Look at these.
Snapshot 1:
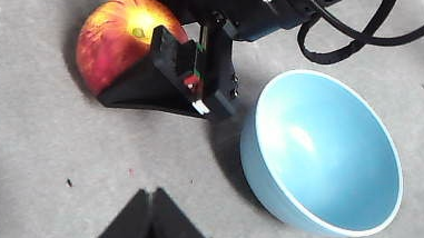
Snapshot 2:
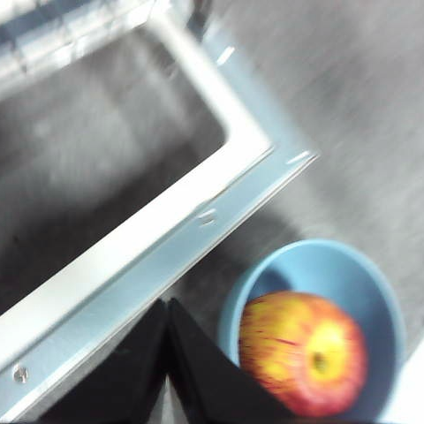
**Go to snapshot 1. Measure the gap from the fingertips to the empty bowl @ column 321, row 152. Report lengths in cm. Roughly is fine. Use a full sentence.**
Measured at the fingertips, my distance to the empty bowl @ column 321, row 152 is 31 centimeters.

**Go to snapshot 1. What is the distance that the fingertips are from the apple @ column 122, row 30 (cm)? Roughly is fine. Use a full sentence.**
The separation between the fingertips and the apple @ column 122, row 30 measures 20 centimeters.

